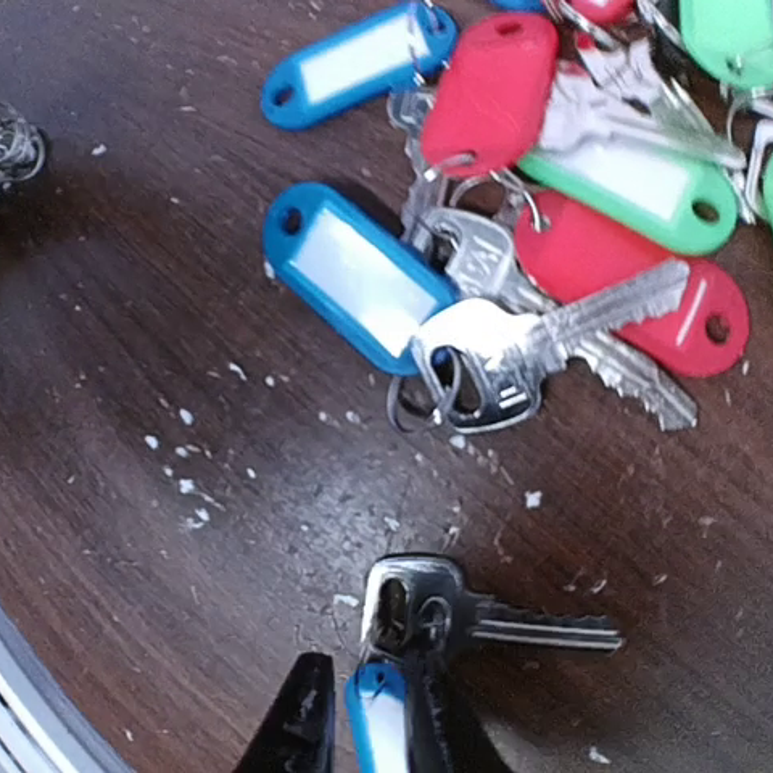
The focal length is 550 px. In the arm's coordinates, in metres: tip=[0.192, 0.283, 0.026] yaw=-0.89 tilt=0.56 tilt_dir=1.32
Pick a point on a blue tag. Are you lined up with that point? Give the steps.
Blue tag: at (364, 63)
Going straight down, the gripper lands at: (395, 640)
Gap right in the image ≈ -0.001 m
Gap up in the image ≈ 0.126 m
Image right, in the arm's axes = (cos(yaw), sin(yaw)) = (cos(-0.89), sin(-0.89)) = (0.629, -0.777)
Image up, in the arm's axes = (-sin(yaw), cos(yaw)) = (0.777, 0.629)
Move = gap right × image right + gap up × image up = -0.001 × (0.629, -0.777) + 0.126 × (0.777, 0.629) = (0.097, 0.080) m
Goal = tip + move = (0.192, 0.283) + (0.097, 0.080) = (0.289, 0.363) m
Length of the move = √(0.097² + 0.080²) = 0.126 m
Lined up (within 0.02 m)? 0.126 ≥ 0.02, so no
